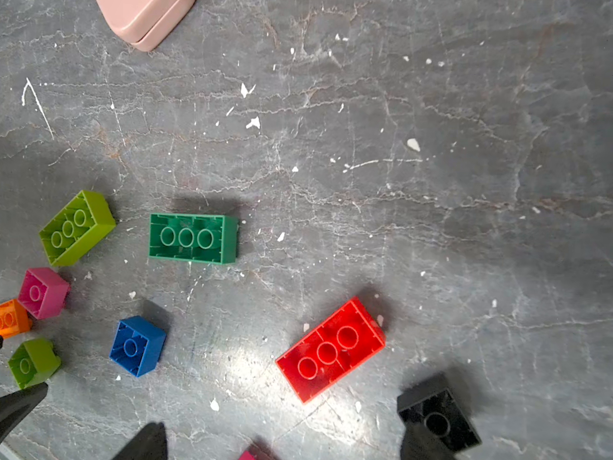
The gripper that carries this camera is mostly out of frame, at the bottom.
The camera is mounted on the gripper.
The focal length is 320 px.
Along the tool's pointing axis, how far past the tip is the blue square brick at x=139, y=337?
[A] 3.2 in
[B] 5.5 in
B
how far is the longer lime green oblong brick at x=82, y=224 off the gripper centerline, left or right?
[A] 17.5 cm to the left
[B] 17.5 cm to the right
A
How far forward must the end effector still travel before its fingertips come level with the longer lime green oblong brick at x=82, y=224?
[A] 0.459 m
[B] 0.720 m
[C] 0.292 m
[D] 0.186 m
D
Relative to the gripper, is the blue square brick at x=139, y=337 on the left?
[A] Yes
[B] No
A
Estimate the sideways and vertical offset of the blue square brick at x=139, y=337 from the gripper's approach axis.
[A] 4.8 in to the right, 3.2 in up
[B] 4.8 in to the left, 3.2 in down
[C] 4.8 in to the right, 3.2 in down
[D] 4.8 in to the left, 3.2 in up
B
